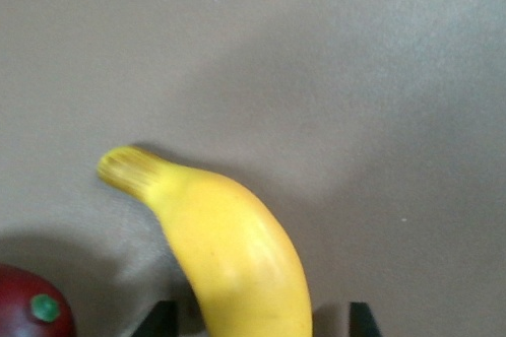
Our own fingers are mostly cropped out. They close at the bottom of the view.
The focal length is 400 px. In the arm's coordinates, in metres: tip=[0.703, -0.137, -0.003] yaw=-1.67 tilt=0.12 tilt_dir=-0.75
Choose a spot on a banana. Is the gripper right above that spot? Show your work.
Banana: at (235, 252)
Where the gripper would land: (262, 331)
Error right in the image ≈ -0.008 m
Error up in the image ≈ 0.039 m
Image right, in the arm's axes = (cos(yaw), sin(yaw)) = (cos(-1.67), sin(-1.67)) = (-0.099, -0.995)
Image up, in the arm's axes = (-sin(yaw), cos(yaw)) = (0.995, -0.099)
Move = error right × image right + error up × image up = -0.008 × (-0.099, -0.995) + 0.039 × (0.995, -0.099) = (0.040, 0.004) m
Goal = tip + move = (0.703, -0.137) + (0.040, 0.004) = (0.743, -0.133) m
Distance to move = √(0.040² + 0.004²) = 0.040 m
Lined up (within 0.02 m)? 0.040 ≥ 0.02, so no
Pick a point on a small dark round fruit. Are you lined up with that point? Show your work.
Small dark round fruit: at (15, 320)
Where the gripper would land: (262, 331)
Error right in the image ≈ -0.074 m
Error up in the image ≈ 0.021 m
Image right, in the arm's axes = (cos(yaw), sin(yaw)) = (cos(-1.67), sin(-1.67)) = (-0.099, -0.995)
Image up, in the arm's axes = (-sin(yaw), cos(yaw)) = (0.995, -0.099)
Move = error right × image right + error up × image up = -0.074 × (-0.099, -0.995) + 0.021 × (0.995, -0.099) = (0.028, 0.072) m
Goal = tip + move = (0.703, -0.137) + (0.028, 0.072) = (0.731, -0.065) m
Distance to move = √(0.028² + 0.072²) = 0.077 m
Lined up (within 0.02 m)? 0.077 ≥ 0.02, so no
